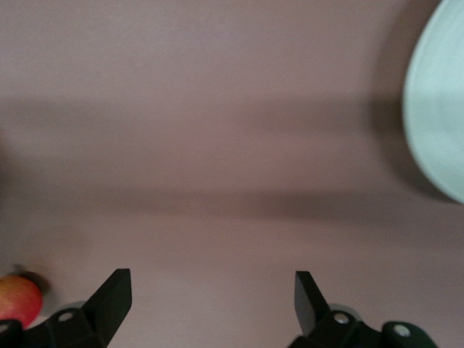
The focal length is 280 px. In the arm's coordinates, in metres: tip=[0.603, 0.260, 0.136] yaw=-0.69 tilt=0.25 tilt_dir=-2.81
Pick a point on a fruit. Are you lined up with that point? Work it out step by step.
Fruit: at (19, 293)
Spot straight below the gripper: (239, 189)
Gap right in the picture ~ -0.272 m
Gap up in the picture ~ -0.139 m
Picture right, in the arm's axes = (cos(yaw), sin(yaw)) = (cos(-0.69), sin(-0.69)) = (0.771, -0.637)
Picture up, in the arm's axes = (-sin(yaw), cos(yaw)) = (0.637, 0.771)
Move = gap right * picture right + gap up * picture up = -0.272 * (0.771, -0.637) + (-0.139) * (0.637, 0.771) = (-0.298, 0.066) m
New position = tip + move = (0.603, 0.260) + (-0.298, 0.066) = (0.305, 0.326) m
Distance to move = sqrt((-0.298)**2 + 0.066**2) = 0.305 m
Lined up (within 0.02 m)? 0.305 >= 0.02, so no
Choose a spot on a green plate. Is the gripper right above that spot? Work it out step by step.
Green plate: at (433, 88)
Spot straight below the gripper: (239, 189)
Gap right in the picture ~ 0.163 m
Gap up in the picture ~ 0.101 m
Picture right, in the arm's axes = (cos(yaw), sin(yaw)) = (cos(-0.69), sin(-0.69)) = (0.771, -0.637)
Picture up, in the arm's axes = (-sin(yaw), cos(yaw)) = (0.637, 0.771)
Move = gap right * picture right + gap up * picture up = 0.163 * (0.771, -0.637) + 0.101 * (0.637, 0.771) = (0.190, -0.026) m
New position = tip + move = (0.603, 0.260) + (0.190, -0.026) = (0.793, 0.234) m
Distance to move = sqrt(0.190**2 + (-0.026)**2) = 0.192 m
Lined up (within 0.02 m)? 0.192 >= 0.02, so no
